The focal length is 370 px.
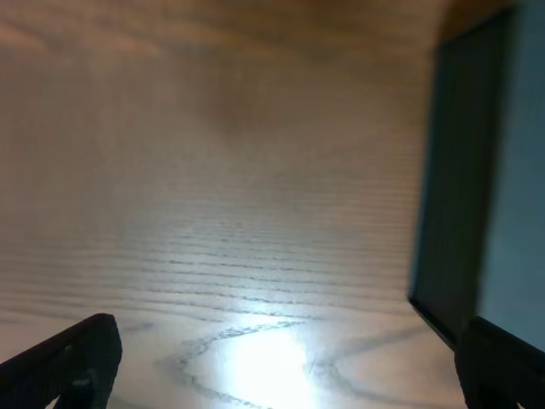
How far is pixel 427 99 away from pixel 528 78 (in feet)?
0.279

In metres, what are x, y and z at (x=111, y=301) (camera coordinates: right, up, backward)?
(-0.110, -0.067, -0.256)

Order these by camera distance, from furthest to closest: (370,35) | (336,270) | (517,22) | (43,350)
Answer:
(336,270) → (370,35) → (517,22) → (43,350)

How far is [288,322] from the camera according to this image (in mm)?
266

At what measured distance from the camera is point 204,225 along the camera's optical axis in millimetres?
251

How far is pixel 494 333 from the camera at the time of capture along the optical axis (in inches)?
3.06

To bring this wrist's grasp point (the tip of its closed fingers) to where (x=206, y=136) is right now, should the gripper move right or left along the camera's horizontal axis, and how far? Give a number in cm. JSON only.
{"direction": "left", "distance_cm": 4.6}

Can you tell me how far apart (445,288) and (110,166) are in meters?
0.221

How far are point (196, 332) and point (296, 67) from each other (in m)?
0.194

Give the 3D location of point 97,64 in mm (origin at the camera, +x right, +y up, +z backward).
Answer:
(-109, 87, -232)

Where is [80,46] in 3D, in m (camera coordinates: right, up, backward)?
(-0.118, 0.098, -0.229)

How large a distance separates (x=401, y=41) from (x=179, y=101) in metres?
0.150

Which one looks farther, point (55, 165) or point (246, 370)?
point (246, 370)

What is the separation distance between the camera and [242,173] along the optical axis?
9.74 inches

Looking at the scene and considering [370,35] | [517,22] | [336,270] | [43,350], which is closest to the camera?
[43,350]

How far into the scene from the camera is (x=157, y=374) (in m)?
0.266

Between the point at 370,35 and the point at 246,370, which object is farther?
the point at 246,370

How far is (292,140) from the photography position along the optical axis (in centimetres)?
24.6

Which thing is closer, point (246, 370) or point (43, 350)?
point (43, 350)

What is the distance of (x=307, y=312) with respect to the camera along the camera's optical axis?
266 millimetres

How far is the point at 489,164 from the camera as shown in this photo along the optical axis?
0.573ft

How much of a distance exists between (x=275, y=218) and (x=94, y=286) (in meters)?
0.131

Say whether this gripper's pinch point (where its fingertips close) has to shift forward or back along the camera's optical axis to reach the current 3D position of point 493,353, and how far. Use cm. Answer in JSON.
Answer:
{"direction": "back", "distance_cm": 2.0}

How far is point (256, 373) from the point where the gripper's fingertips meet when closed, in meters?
0.198

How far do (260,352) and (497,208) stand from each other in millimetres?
185

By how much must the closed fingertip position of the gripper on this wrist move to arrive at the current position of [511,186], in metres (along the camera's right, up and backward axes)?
(0.111, 0.042, -0.075)

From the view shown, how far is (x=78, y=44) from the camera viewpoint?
0.229 meters
